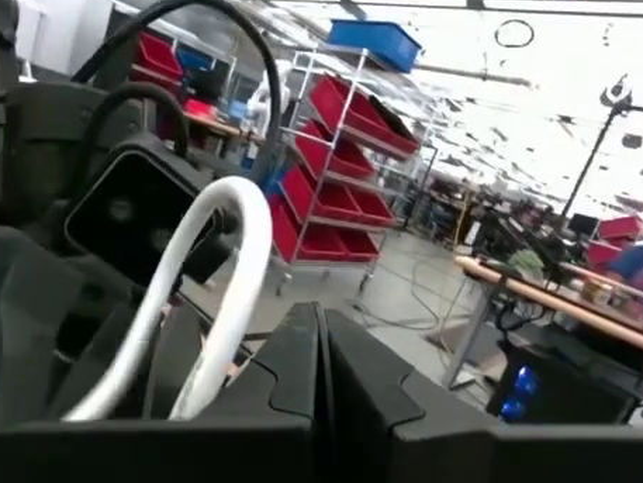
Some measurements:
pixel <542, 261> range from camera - 7.6ft
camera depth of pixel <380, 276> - 15.4ft
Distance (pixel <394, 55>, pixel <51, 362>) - 10.5ft
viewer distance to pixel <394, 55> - 9.9ft
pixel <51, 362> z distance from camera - 0.4ft
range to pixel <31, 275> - 0.4ft
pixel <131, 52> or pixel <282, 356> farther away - pixel <131, 52>
